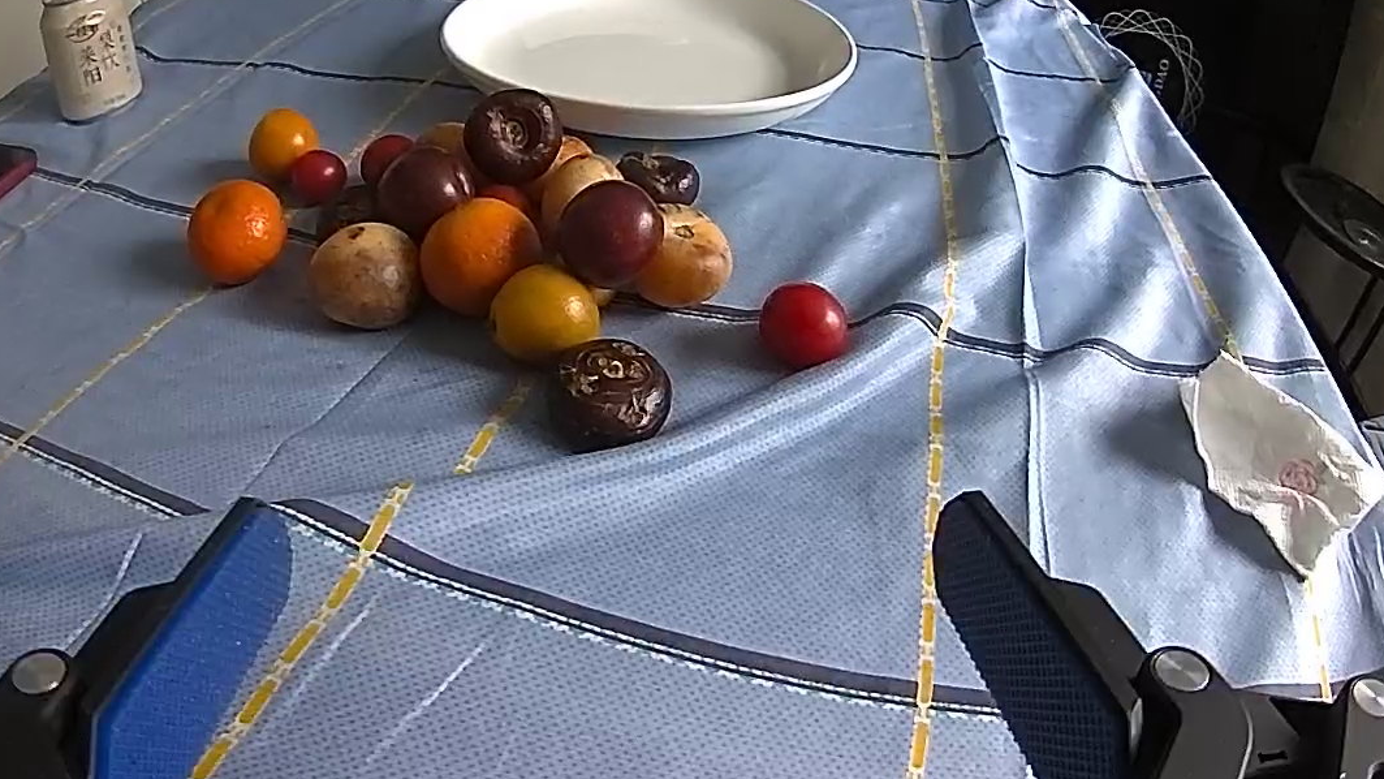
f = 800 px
Do you know how wide the dark fruit at pixel (607, 391) is? Measure in meters. Number only.
Answer: 0.040
Which one is more distant from the lens: the dark fruit at pixel (607, 391) or the white plate?
Answer: white plate
Find the distance between the white drink can at pixel (86, 33) and the dark fruit at pixel (607, 391). Measure in meters. Number only.
Answer: 0.433
